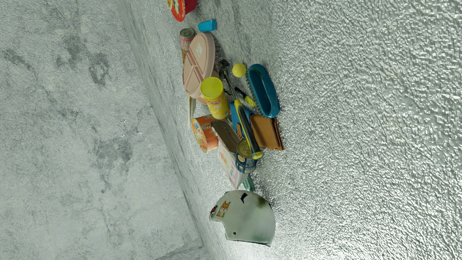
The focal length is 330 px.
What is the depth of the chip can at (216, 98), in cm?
109.5
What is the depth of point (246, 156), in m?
1.071
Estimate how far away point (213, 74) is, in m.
1.169
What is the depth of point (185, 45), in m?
1.242
